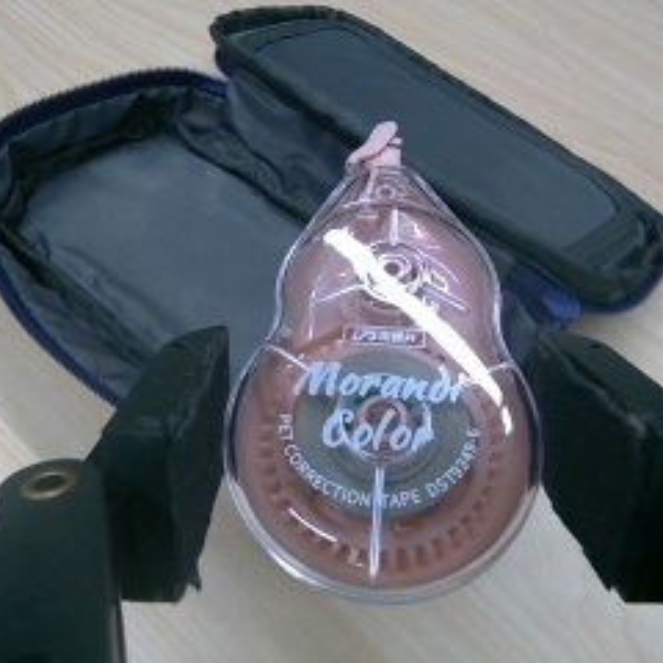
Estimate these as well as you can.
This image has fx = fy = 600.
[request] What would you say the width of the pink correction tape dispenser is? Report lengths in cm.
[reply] about 4.1 cm
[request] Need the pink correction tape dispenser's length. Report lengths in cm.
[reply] about 6.1 cm
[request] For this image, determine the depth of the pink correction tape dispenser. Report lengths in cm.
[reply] about 8.5 cm
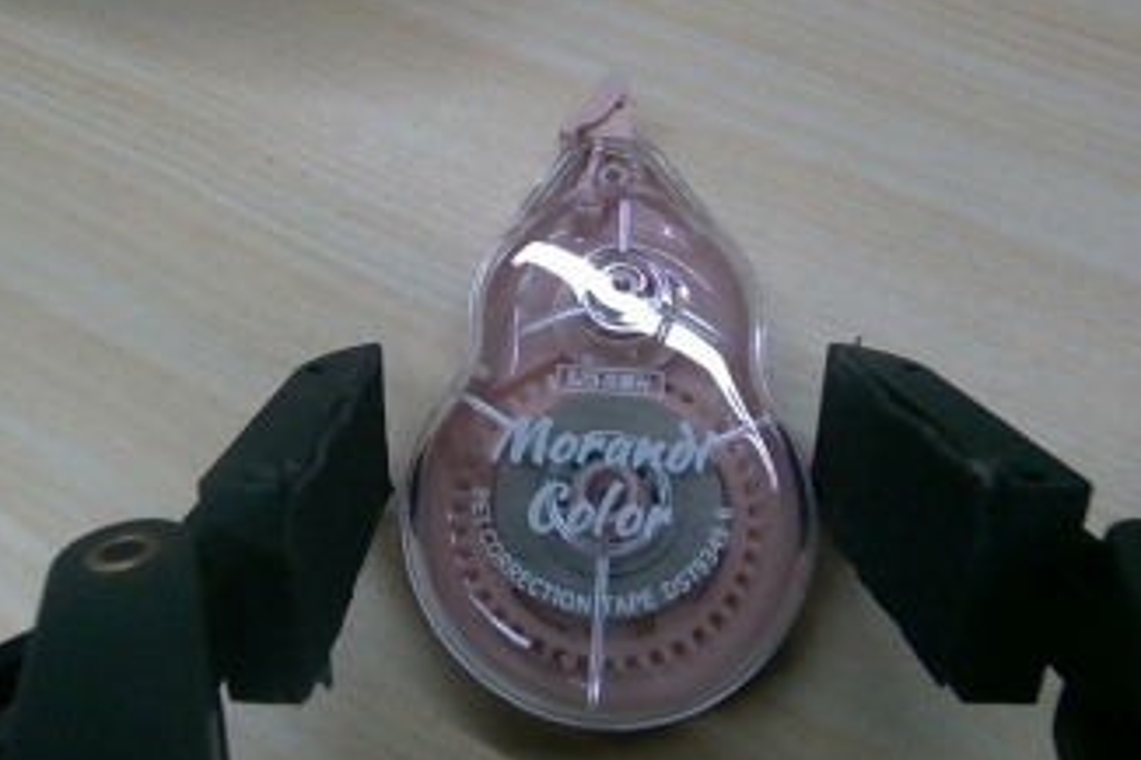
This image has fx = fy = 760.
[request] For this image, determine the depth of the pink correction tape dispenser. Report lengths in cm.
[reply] about 8.3 cm
